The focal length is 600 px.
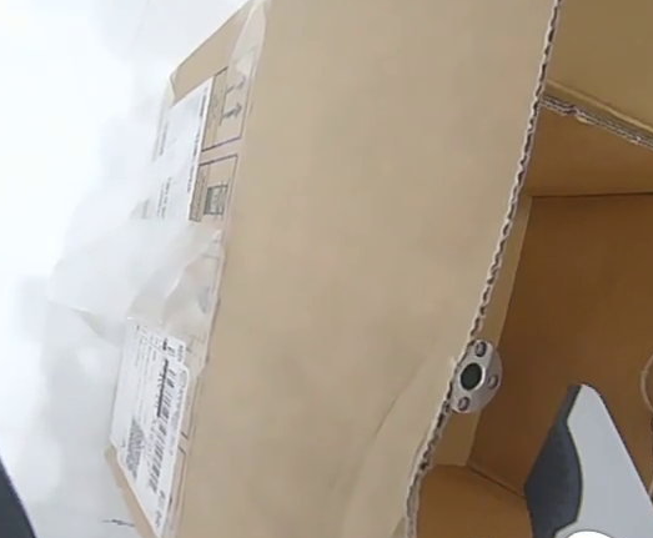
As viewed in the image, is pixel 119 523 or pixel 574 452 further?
pixel 119 523

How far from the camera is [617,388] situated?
0.40 meters

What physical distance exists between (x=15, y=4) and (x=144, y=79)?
76 millimetres

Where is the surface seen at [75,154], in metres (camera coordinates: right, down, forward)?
(-0.143, -0.066, 0.338)

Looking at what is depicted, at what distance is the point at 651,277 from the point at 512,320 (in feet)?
0.35

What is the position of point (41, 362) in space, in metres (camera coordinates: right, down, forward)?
(-0.167, 0.053, 0.332)

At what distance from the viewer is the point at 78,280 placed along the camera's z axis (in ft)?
1.12

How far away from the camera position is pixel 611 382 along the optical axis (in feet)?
1.34

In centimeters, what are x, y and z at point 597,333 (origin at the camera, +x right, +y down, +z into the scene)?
(18.5, 4.5, 42.3)

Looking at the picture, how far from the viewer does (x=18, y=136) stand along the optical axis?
323 mm

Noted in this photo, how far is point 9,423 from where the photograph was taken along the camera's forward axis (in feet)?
1.06

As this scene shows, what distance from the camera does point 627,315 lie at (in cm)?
40.9

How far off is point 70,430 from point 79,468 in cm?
2.6

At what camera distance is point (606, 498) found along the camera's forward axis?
9.5cm

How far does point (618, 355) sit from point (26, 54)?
404 millimetres

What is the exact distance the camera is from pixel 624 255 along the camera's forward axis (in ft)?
1.38

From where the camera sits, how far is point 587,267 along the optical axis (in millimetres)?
441

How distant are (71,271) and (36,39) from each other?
4.98 inches

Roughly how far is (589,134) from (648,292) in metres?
0.14
